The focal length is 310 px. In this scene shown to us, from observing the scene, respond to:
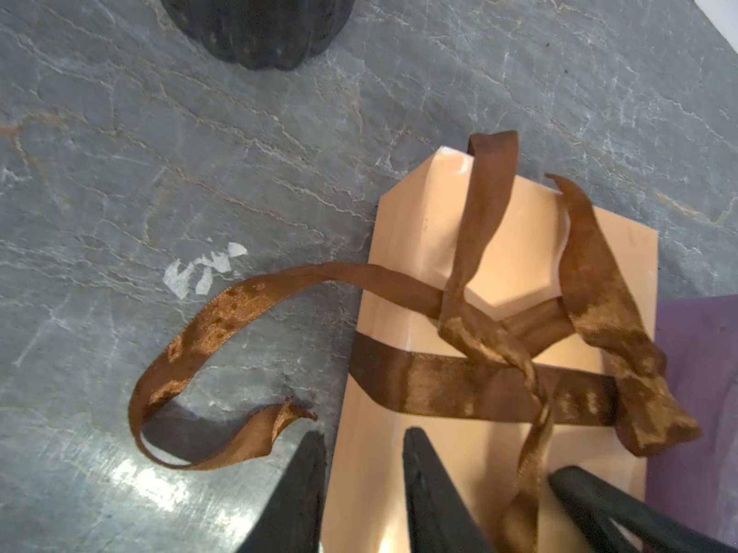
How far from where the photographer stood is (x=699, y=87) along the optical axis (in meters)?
0.289

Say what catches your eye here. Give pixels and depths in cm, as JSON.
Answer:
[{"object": "brown ribbon bow", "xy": [486, 335], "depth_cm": 11.0}, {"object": "tan-orange gift box", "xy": [419, 259], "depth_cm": 11.6}]

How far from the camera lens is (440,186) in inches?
4.71

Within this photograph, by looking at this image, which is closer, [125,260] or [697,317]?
[125,260]

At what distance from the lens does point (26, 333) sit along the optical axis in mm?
125

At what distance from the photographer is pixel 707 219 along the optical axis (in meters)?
0.277

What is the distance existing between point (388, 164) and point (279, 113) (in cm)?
6.6

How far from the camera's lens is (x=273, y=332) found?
15.7cm

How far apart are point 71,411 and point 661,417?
0.235 m

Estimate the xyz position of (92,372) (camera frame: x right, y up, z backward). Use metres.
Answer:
(-0.121, -0.039, -0.132)

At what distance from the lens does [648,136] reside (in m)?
0.262

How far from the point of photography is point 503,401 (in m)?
0.119

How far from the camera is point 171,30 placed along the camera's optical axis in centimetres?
15.2

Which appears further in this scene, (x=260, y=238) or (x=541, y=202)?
(x=260, y=238)

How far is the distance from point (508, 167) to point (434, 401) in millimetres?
89

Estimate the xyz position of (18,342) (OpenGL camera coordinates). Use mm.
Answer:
(-147, -26, -124)

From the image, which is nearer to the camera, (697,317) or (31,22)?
(31,22)

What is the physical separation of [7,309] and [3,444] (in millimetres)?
51
